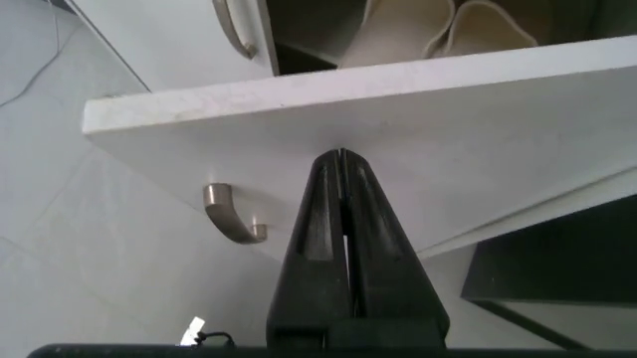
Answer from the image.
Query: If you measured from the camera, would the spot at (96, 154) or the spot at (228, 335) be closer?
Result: spot at (228, 335)
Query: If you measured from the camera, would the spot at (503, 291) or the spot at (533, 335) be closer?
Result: spot at (503, 291)
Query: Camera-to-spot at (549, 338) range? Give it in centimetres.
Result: 81.3
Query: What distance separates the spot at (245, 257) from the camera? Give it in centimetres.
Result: 86.6
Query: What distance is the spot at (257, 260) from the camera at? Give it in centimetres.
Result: 86.3
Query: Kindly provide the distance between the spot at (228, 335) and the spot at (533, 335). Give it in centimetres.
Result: 77.1
